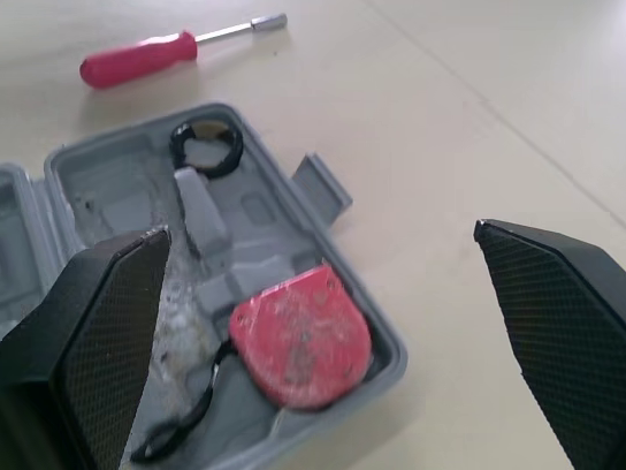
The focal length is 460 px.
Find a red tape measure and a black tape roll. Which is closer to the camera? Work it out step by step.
Red tape measure: pixel (299, 339), depth ≈ 20.3 cm
Black tape roll: pixel (206, 144), depth ≈ 28.9 cm
Comparison: 20.3 < 28.9
Answer: red tape measure
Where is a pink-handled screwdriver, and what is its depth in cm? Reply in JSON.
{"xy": [142, 58], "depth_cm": 33.3}
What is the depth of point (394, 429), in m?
0.200
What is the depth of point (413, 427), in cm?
20.1
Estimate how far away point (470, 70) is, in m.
0.383
